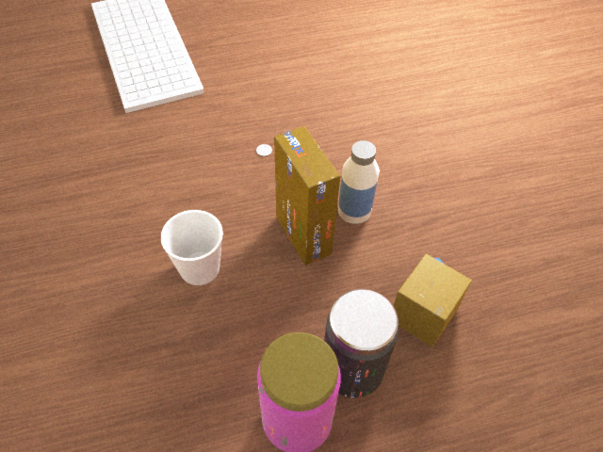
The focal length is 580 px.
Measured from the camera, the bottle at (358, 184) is 742 millimeters away.
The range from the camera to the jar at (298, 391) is 519 millimeters.
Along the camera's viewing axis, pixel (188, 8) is 1097 millimeters out.
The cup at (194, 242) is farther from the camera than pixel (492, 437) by 114 millimeters.
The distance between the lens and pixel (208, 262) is 701 millimeters.
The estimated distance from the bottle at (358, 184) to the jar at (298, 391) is 309 millimeters.
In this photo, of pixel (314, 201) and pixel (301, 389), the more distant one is pixel (314, 201).
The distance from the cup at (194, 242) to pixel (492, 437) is 423 millimeters.
